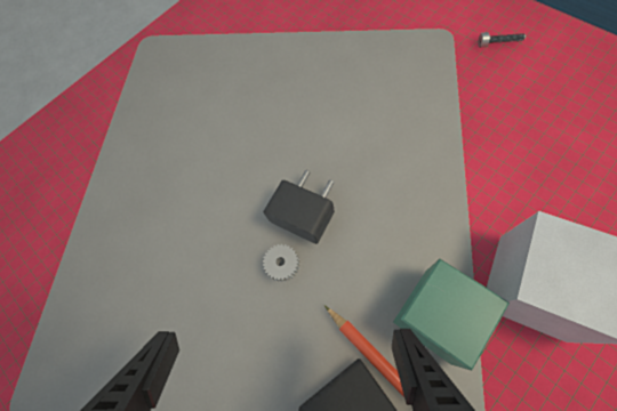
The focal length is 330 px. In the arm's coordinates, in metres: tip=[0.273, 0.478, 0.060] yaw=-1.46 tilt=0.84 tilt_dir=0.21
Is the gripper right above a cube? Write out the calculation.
Cube: at (451, 314)
Where the gripper would land if it went straight down: (311, 338)
Error right in the picture ≈ 0.077 m
Error up in the picture ≈ 0.011 m
Picture right, in the arm's axes = (cos(yaw), sin(yaw)) = (cos(-1.46), sin(-1.46)) = (0.111, -0.994)
Picture up, in the arm's axes = (-sin(yaw), cos(yaw)) = (0.994, 0.111)
Move = error right · picture right + error up · picture up = 0.077 · (0.111, -0.994) + 0.011 · (0.994, 0.111) = (0.019, -0.075) m
Target = tip + move = (0.273, 0.478) + (0.019, -0.075) = (0.292, 0.403) m
Length of the move = √(0.019² + (-0.075)²) = 0.077 m
Lined up (within 0.02 m)? 0.077 ≥ 0.02, so no
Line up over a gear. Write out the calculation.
Gear: at (274, 260)
Where the gripper would land if it went straight down: (311, 338)
Error right in the picture ≈ -0.023 m
Error up in the picture ≈ 0.048 m
Picture right, in the arm's axes = (cos(yaw), sin(yaw)) = (cos(-1.46), sin(-1.46)) = (0.111, -0.994)
Picture up, in the arm's axes = (-sin(yaw), cos(yaw)) = (0.994, 0.111)
Move = error right · picture right + error up · picture up = -0.023 · (0.111, -0.994) + 0.048 · (0.994, 0.111) = (0.045, 0.028) m
Target = tip + move = (0.273, 0.478) + (0.045, 0.028) = (0.318, 0.506) m
Length of the move = √(0.045² + 0.028²) = 0.053 m
Already lined up (within 0.02 m)? 0.053 ≥ 0.02, so no
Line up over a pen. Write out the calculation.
Pen: at (367, 349)
Where the gripper would land if it went straight down: (311, 338)
Error right in the picture ≈ 0.034 m
Error up in the picture ≈ -0.007 m
Picture right, in the arm's axes = (cos(yaw), sin(yaw)) = (cos(-1.46), sin(-1.46)) = (0.111, -0.994)
Picture up, in the arm's axes = (-sin(yaw), cos(yaw)) = (0.994, 0.111)
Move = error right · picture right + error up · picture up = 0.034 · (0.111, -0.994) + (-0.007) · (0.994, 0.111) = (-0.003, -0.035) m
Target = tip + move = (0.273, 0.478) + (-0.003, -0.035) = (0.270, 0.443) m
Length of the move = √((-0.003)² + (-0.035)²) = 0.035 m
Already lined up (within 0.02 m)? 0.035 ≥ 0.02, so no
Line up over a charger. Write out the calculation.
Charger: at (301, 209)
Where the gripper would land if it went straight down: (311, 338)
Error right in the picture ≈ -0.003 m
Error up in the picture ≈ 0.078 m
Picture right, in the arm's axes = (cos(yaw), sin(yaw)) = (cos(-1.46), sin(-1.46)) = (0.111, -0.994)
Picture up, in the arm's axes = (-sin(yaw), cos(yaw)) = (0.994, 0.111)
Move = error right · picture right + error up · picture up = -0.003 · (0.111, -0.994) + 0.078 · (0.994, 0.111) = (0.077, 0.012) m
Target = tip + move = (0.273, 0.478) + (0.077, 0.012) = (0.350, 0.490) m
Length of the move = √(0.077² + 0.012²) = 0.078 m
Already lined up (within 0.02 m)? 0.078 ≥ 0.02, so no
